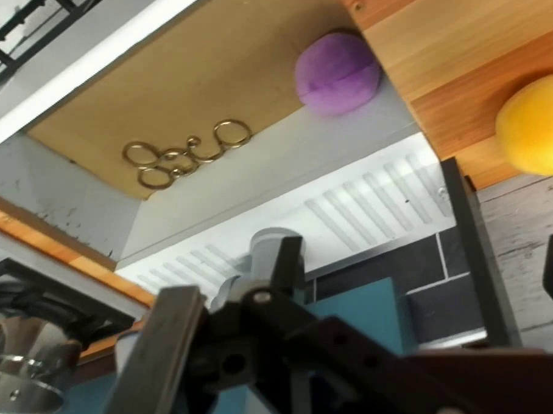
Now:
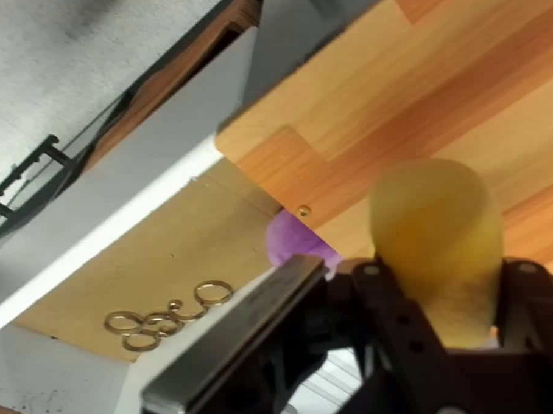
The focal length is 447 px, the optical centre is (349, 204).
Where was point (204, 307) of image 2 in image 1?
[221, 149]
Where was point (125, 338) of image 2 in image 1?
[140, 173]
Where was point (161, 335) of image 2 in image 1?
[176, 173]
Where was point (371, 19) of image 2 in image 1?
out of view
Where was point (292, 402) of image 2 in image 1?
[304, 235]
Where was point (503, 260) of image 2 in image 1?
on the gripper
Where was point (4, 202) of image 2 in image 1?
[5, 49]
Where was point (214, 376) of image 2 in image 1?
on the gripper
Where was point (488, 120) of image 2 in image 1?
out of view
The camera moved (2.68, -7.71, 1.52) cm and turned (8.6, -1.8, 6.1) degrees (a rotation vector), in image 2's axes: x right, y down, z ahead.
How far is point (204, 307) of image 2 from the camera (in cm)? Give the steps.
Match in image 1: (221, 149)
Lens distortion: small
Without the rotation = (221, 149) rotated by (-8.6, 1.8, -6.1) degrees = (235, 229)
Shift in y = 229 - 307 = -78 px
Pixels from centre = 229 - 204 = 25 px
Depth = (focal length * move down - pixels from centre * move ahead) / shift = (447 * (-7.71) - 25 * 1.52) / (-78) = (-3446.37 - 38) / (-78) = -3484.37 / (-78) = 44.7 cm
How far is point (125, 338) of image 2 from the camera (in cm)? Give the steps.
Match in image 1: (140, 173)
Lens distortion: small
Without the rotation = (140, 173) rotated by (-8.6, 1.8, -6.1) degrees = (157, 262)
Shift in y = 262 - 338 = -76 px
Pixels from centre = 262 - 204 = 58 px
Depth = (focal length * move down - pixels from centre * move ahead) / shift = (447 * (-7.71) - 58 * 1.52) / (-76) = (-3446.37 - 88.16) / (-76) = -3534.53 / (-76) = 46.5 cm
